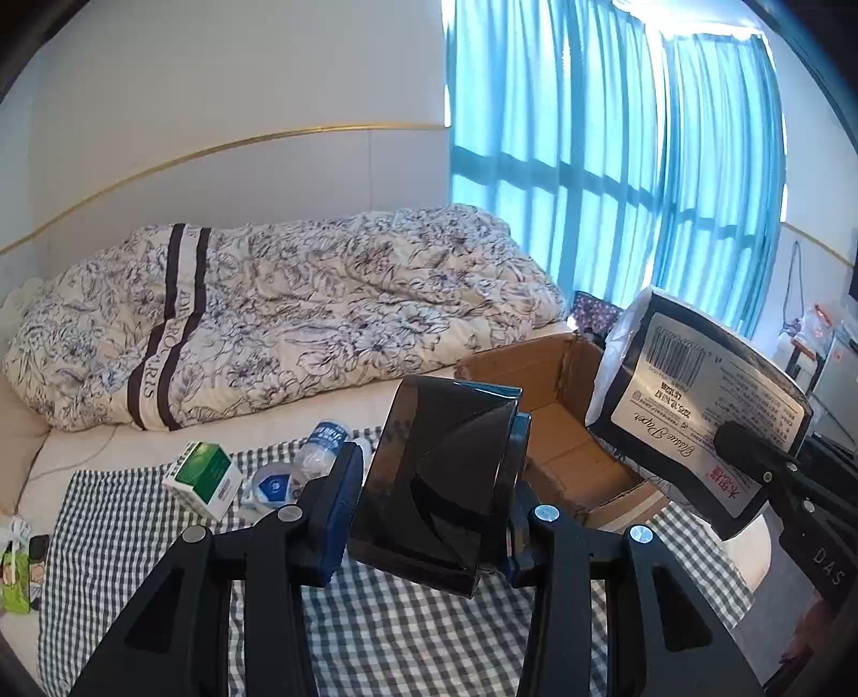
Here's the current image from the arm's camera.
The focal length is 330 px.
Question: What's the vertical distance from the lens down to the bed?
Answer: about 37.8 cm

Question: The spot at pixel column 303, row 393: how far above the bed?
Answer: about 2.0 cm

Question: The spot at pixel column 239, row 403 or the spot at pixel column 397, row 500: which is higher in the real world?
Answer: the spot at pixel column 397, row 500

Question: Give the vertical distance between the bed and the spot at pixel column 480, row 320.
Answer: about 8.9 cm

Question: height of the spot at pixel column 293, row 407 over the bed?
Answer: about 0.0 cm

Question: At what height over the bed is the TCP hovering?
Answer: about 27.6 cm

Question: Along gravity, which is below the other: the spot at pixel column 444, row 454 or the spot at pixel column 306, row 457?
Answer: the spot at pixel column 306, row 457

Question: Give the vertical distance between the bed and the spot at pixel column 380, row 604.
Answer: about 0.0 cm

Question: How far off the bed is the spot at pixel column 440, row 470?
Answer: about 30.5 cm

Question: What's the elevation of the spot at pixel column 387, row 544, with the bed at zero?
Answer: about 29.1 cm

